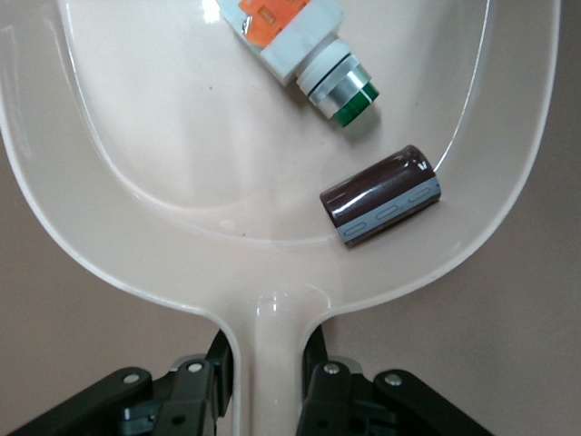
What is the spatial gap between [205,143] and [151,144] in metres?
0.029

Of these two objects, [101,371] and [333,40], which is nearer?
[333,40]

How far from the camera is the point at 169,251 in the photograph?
0.174 meters

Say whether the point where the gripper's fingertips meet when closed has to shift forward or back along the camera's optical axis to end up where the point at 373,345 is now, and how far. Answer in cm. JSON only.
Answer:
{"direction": "forward", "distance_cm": 5.2}

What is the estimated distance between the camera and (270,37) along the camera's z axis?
0.558 ft

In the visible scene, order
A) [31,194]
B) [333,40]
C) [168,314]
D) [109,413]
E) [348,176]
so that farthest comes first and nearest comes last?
[168,314] → [348,176] → [333,40] → [31,194] → [109,413]

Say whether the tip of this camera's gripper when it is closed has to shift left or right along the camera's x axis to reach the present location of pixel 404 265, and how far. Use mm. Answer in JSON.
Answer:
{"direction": "right", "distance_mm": 61}

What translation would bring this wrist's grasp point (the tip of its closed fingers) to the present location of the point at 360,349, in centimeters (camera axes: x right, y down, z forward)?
(5.2, 1.7, 5.3)

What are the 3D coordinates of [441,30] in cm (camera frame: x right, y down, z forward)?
(7.6, -9.8, 17.8)

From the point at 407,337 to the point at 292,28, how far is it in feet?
0.598

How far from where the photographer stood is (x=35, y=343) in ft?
0.814

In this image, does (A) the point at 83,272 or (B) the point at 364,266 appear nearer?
(B) the point at 364,266

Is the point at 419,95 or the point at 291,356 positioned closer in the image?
the point at 291,356

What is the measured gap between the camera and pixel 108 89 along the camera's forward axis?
186 mm

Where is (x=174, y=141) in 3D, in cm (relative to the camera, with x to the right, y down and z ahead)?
(-6.5, -4.5, 19.4)

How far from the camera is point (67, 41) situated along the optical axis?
17.9 cm

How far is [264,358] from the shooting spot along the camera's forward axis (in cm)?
14.1

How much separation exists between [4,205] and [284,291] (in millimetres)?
209

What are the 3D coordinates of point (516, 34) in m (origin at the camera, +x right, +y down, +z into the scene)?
(0.101, -0.085, 0.158)

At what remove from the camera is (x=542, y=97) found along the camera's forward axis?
0.487 feet

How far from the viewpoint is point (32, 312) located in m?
0.245

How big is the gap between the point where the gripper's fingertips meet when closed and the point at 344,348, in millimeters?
71

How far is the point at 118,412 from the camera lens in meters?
0.100

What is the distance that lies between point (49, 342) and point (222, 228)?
0.536 feet

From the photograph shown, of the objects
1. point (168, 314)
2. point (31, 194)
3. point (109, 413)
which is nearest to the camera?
point (109, 413)

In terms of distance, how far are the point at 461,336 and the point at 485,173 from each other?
10.2cm

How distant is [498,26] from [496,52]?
1.1cm
